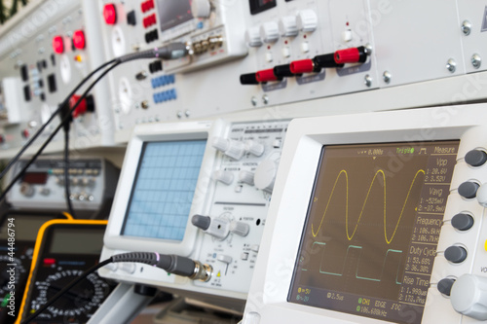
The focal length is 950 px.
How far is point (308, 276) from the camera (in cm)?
58.3
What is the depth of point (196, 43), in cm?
87.1
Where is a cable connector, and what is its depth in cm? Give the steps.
Pixel: (169, 264)
Endpoints: (112, 256), (212, 272)
Span in the image = √((212 − 112)² + (272 − 256)²) = 101 px
Actual span ≈ 7.1 cm
Depth = focal length × actual span ÷ span in the image = 950 × 7.1 ÷ 101 = 66.8 cm
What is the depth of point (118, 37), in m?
1.049
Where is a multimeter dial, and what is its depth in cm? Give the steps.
Pixel: (71, 298)
Endpoints: (32, 300), (109, 290)
Span in the image = √((109 − 32)² + (300 − 290)²) = 78 px
Actual span ≈ 6.2 cm
Depth = focal length × actual span ÷ span in the image = 950 × 6.2 ÷ 78 = 75.5 cm
